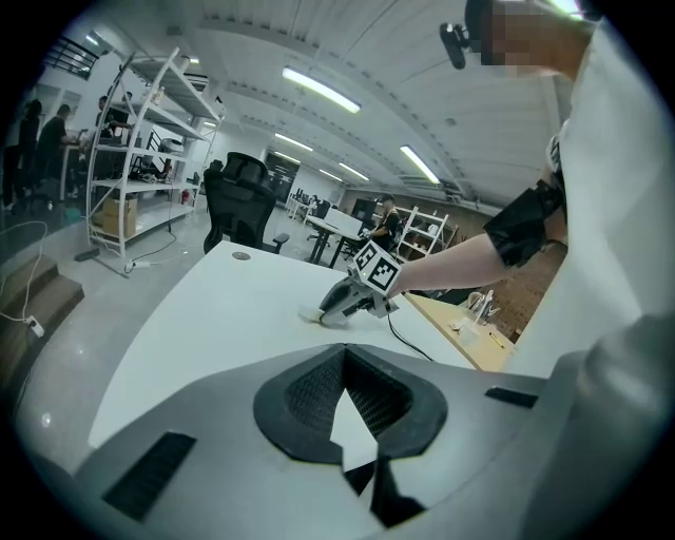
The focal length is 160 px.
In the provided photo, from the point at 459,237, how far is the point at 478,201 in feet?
3.128

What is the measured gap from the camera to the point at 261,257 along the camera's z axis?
1.633ft

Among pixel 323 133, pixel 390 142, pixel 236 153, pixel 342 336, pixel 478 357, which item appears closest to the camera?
pixel 342 336

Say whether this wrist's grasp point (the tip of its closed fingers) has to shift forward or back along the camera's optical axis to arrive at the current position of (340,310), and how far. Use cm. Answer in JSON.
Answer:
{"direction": "forward", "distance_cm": 20.5}

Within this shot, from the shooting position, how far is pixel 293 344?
0.262 meters

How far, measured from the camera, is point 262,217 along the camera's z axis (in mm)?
852

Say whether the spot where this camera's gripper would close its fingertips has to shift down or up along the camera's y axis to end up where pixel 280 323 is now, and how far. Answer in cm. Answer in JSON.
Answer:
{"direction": "down", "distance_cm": 5.6}

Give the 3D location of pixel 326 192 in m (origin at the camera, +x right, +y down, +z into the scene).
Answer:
(-0.549, -2.859, 5.694)

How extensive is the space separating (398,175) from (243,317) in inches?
199.50

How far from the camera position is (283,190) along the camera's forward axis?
5467 mm

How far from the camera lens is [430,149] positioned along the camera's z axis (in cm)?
215.5

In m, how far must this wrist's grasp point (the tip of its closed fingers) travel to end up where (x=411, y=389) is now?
0.058

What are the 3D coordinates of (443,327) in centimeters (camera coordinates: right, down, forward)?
(44.9, 26.2, 60.5)

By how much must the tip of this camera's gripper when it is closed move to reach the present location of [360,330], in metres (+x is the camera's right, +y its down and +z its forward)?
(0.040, 0.103, 0.268)

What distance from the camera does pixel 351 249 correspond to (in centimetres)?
415.1

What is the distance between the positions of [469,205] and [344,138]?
3356mm

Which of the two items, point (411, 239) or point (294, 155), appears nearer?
point (411, 239)

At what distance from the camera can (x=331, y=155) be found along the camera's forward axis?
469.6 centimetres

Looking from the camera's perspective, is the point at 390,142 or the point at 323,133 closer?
the point at 390,142

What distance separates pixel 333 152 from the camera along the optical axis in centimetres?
457.2

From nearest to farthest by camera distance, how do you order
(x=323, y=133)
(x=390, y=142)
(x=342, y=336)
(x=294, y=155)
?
(x=342, y=336), (x=390, y=142), (x=323, y=133), (x=294, y=155)

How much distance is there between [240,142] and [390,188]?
5.594 m

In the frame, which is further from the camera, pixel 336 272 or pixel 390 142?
pixel 390 142

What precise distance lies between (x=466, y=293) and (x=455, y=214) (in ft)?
10.849

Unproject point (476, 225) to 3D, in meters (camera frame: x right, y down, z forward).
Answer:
(3.152, -0.997, 3.003)

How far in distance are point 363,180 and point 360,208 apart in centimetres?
159.2

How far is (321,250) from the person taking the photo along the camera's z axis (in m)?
2.471
